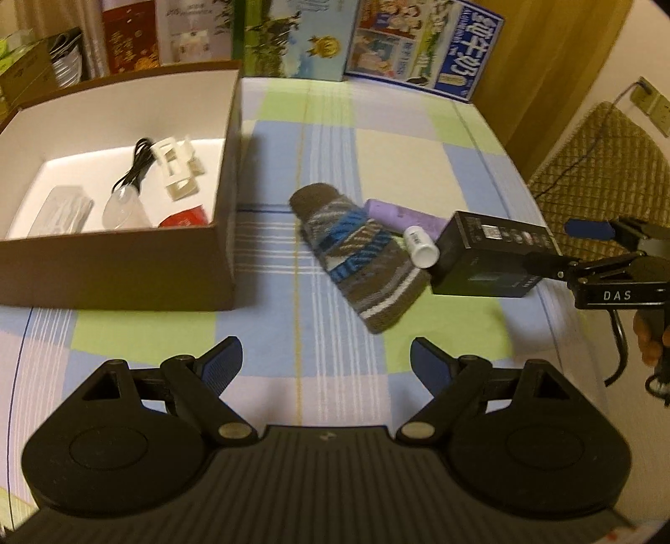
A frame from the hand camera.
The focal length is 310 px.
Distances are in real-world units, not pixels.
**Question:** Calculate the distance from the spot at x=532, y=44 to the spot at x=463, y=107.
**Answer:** 0.314 m

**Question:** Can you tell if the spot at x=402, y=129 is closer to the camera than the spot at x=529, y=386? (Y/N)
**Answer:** N

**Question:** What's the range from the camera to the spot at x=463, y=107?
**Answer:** 0.555 m

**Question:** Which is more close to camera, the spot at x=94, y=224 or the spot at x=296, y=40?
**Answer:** the spot at x=94, y=224

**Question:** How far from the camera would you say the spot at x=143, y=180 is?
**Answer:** 0.324 m

